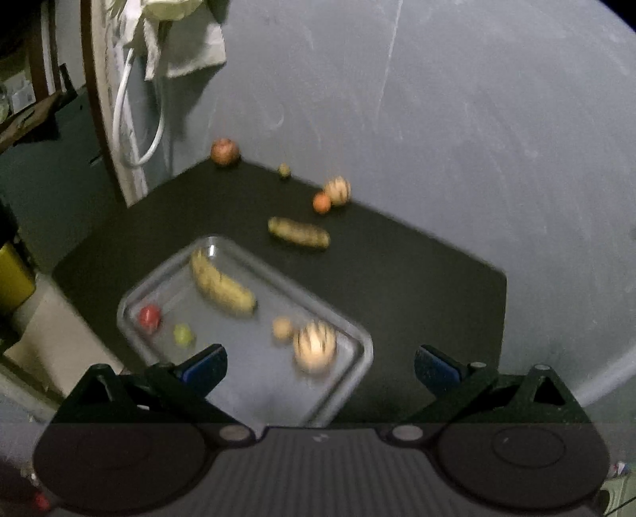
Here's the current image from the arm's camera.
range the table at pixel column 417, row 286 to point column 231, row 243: 29.6cm
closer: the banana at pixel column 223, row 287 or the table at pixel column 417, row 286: the banana
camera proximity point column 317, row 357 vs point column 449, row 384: point column 449, row 384
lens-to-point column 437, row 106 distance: 37.7cm
